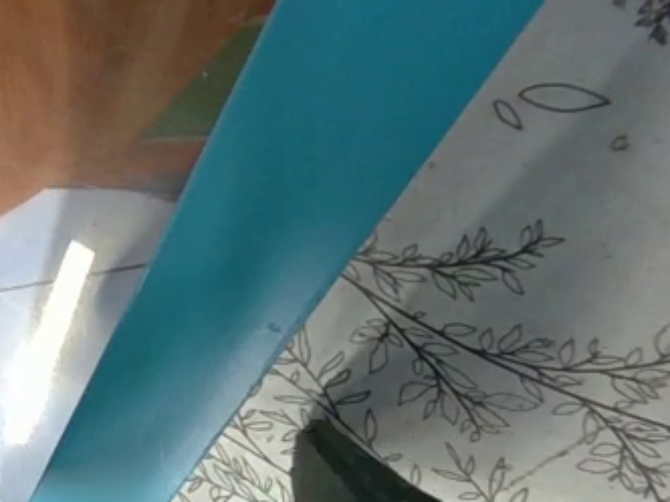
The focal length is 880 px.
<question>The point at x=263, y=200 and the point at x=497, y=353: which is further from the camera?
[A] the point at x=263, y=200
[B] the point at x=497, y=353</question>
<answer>B</answer>
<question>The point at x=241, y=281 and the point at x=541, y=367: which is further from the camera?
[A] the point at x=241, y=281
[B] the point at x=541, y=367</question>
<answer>B</answer>
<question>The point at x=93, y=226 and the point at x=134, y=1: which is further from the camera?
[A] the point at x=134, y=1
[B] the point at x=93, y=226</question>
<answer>B</answer>
